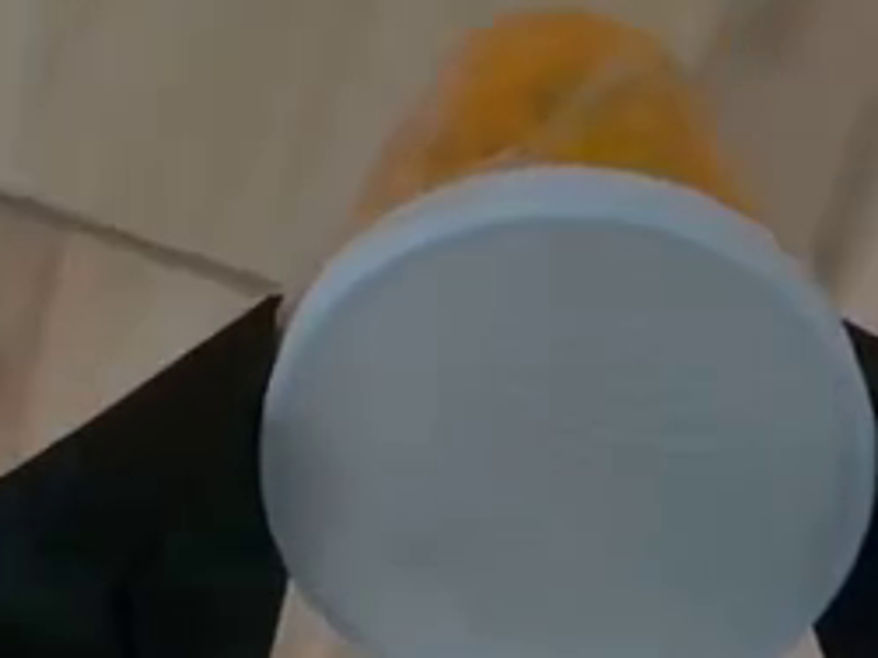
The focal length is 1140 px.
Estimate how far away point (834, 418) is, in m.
0.08
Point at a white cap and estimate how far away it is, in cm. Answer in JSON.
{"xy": [564, 453], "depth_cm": 8.0}
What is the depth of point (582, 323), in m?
0.08
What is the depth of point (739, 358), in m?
0.08
